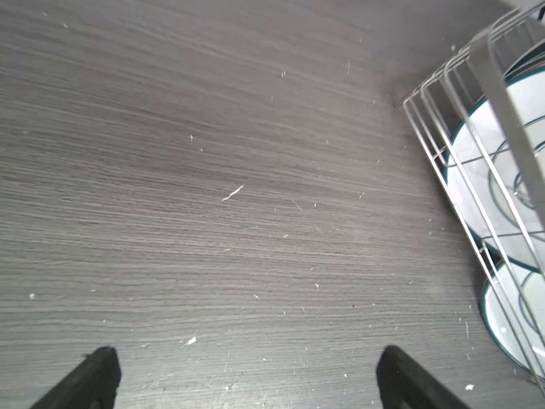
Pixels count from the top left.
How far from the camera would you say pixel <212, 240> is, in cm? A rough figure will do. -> 23 centimetres or so.
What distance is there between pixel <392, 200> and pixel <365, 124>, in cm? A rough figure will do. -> Approximately 8 centimetres.
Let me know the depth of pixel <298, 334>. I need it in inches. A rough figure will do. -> Looks like 10 inches.
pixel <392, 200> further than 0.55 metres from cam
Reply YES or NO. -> NO
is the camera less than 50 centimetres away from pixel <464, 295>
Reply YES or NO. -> YES
